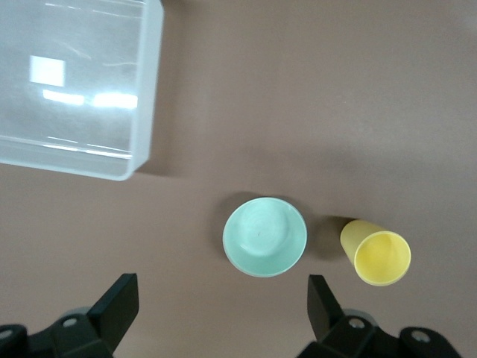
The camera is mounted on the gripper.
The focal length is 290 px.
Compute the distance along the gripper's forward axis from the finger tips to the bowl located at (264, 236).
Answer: Around 0.287 m to go.
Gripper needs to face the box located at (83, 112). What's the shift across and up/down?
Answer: Shift 0.220 m to the left and 0.141 m up.
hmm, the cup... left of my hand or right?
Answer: For the cup, it's right.
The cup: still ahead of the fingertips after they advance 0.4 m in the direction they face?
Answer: No.
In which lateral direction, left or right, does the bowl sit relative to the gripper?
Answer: Pretty sure it's right.
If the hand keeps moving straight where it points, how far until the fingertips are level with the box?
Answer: 0.266 m forward.
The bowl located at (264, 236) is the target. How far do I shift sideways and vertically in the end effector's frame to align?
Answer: Aligning the claw with the bowl located at (264, 236) in the gripper frame takes 0.048 m to the right and 0.048 m down.
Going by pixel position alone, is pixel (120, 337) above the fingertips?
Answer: No.
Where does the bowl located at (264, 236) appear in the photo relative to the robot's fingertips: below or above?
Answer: In the photo, the bowl located at (264, 236) is above the robot's fingertips.
